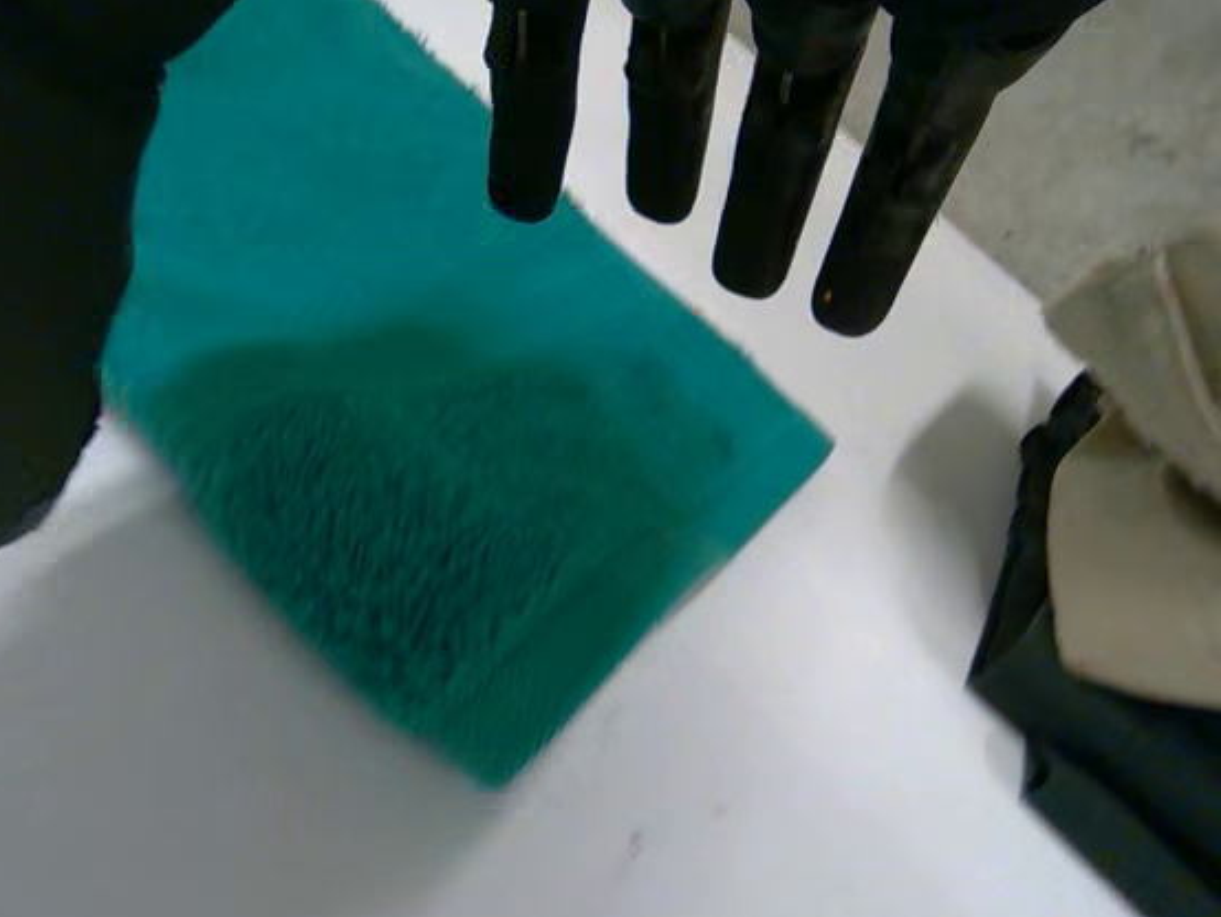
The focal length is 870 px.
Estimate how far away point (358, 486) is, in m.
0.18
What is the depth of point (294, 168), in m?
0.24
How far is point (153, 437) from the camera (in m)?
0.17
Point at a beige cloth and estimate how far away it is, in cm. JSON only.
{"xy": [1136, 525], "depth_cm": 22.9}
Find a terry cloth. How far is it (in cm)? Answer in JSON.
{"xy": [474, 452], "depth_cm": 20.2}
